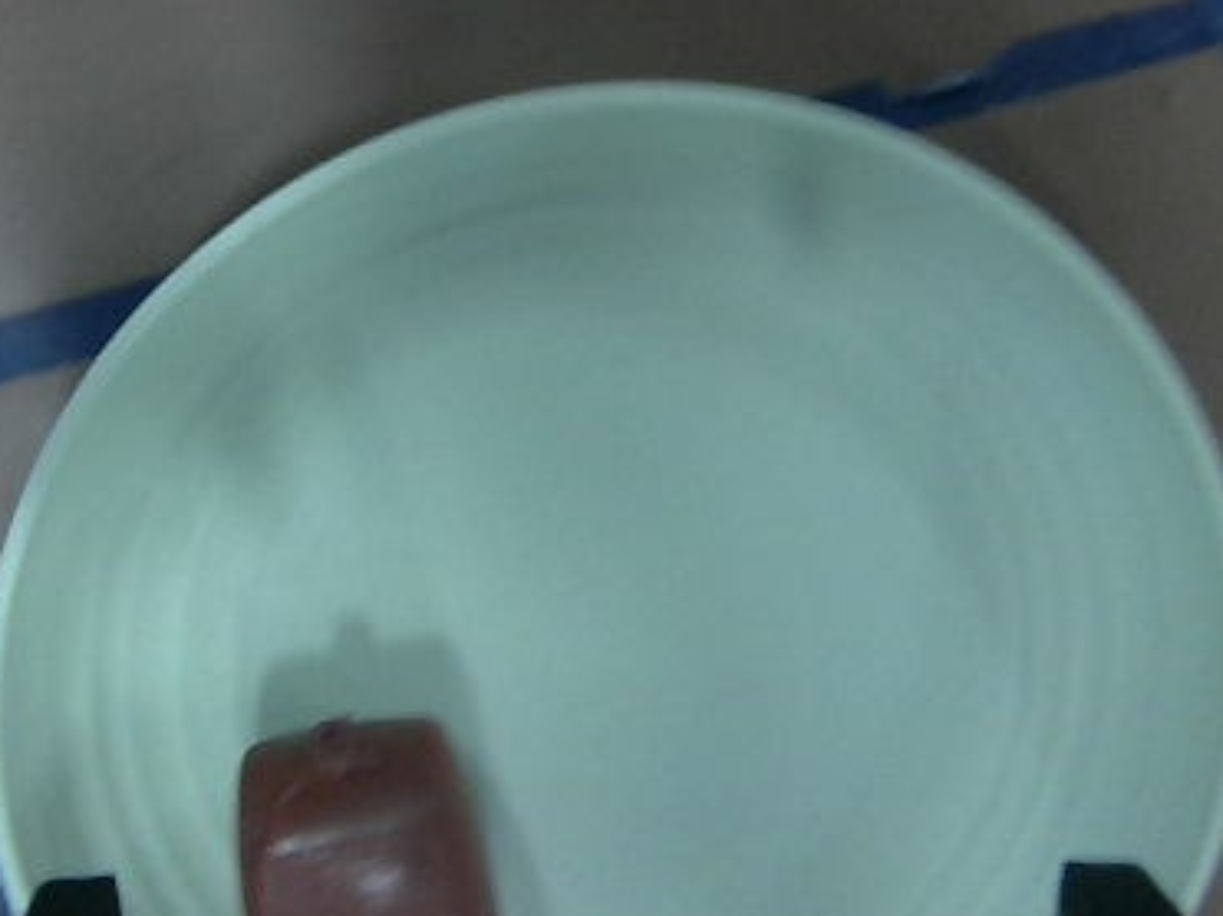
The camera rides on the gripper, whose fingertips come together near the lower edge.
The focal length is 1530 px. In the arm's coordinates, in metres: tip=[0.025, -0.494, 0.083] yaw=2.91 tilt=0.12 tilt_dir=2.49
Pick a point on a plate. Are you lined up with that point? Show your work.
Plate: pixel (674, 439)
Where the gripper would land: (477, 624)
Error right in the image ≈ 0.033 m
Error up in the image ≈ 0.029 m
Image right, in the arm's axes = (cos(yaw), sin(yaw)) = (cos(2.91), sin(2.91)) = (-0.973, 0.230)
Image up, in the arm's axes = (-sin(yaw), cos(yaw)) = (-0.230, -0.973)
Move = error right × image right + error up × image up = 0.033 × (-0.973, 0.230) + 0.029 × (-0.230, -0.973) = (-0.039, -0.021) m
New position = tip + move = (0.025, -0.494) + (-0.039, -0.021) = (-0.014, -0.515) m
Length of the move = √((-0.039)² + (-0.021)²) = 0.044 m
Lined up (within 0.02 m)? 0.044 ≥ 0.02, so no
